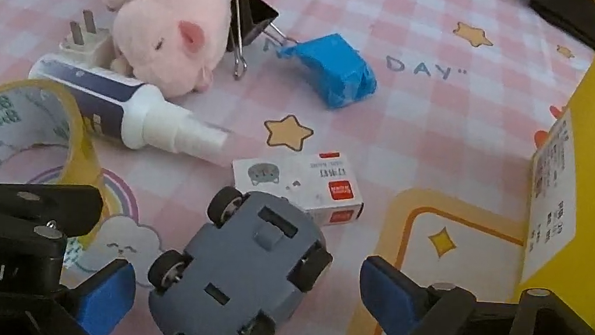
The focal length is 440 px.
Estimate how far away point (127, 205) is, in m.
0.194
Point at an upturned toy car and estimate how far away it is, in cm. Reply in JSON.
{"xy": [243, 285], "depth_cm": 12.7}
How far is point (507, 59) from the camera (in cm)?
29.2
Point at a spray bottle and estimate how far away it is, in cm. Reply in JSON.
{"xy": [132, 107], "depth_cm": 19.3}
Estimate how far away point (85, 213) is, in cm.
14.8
